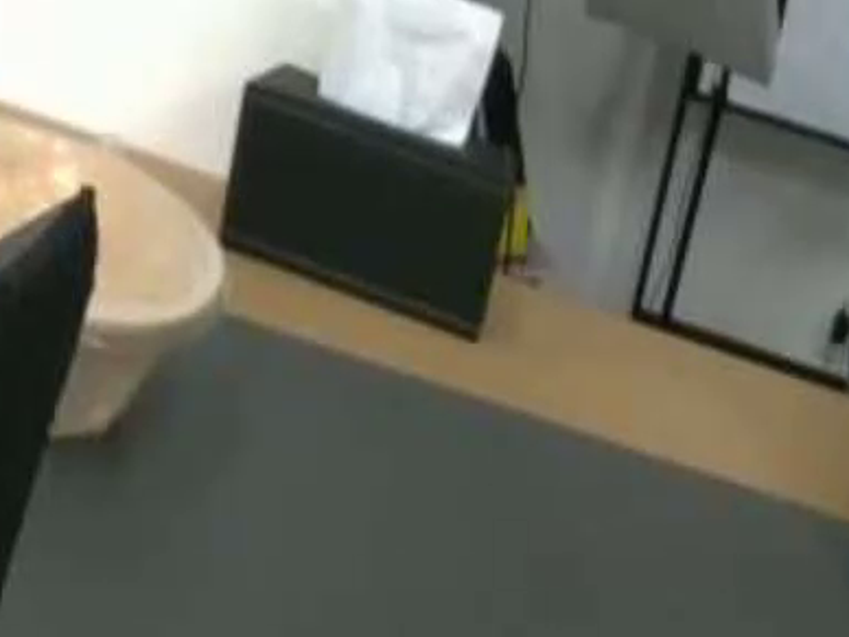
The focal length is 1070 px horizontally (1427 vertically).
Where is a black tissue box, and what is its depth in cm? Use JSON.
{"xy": [390, 215], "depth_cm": 74.7}
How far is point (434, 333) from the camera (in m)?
0.740
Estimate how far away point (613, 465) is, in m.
0.636
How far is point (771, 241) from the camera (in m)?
3.126
